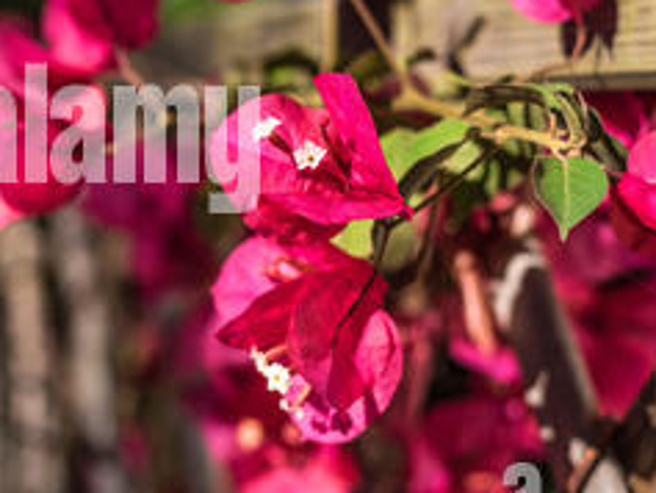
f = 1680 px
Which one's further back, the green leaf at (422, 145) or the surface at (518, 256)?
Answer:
the surface at (518, 256)
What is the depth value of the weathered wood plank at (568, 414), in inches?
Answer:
about 16.8 in
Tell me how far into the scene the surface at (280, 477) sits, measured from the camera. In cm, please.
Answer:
about 48.3 cm
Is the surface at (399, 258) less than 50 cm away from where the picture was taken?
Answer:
yes
